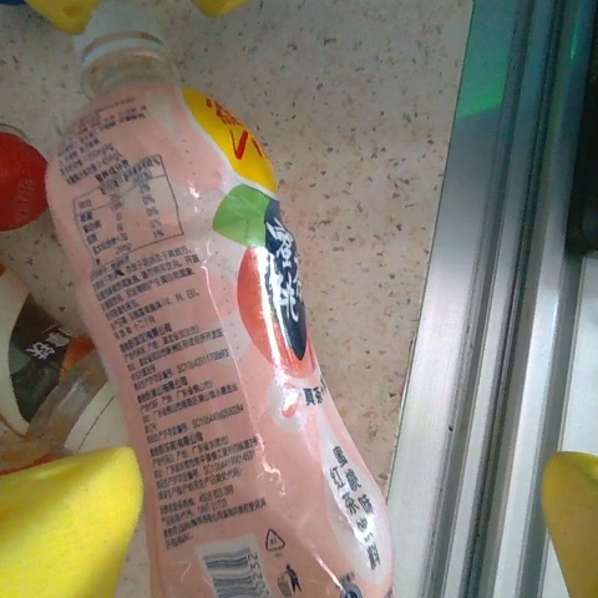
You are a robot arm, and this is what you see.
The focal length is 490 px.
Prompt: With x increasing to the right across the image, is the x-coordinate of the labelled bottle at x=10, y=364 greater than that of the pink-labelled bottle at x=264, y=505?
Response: no

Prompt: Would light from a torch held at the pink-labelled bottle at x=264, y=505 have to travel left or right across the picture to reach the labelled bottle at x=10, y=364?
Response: left

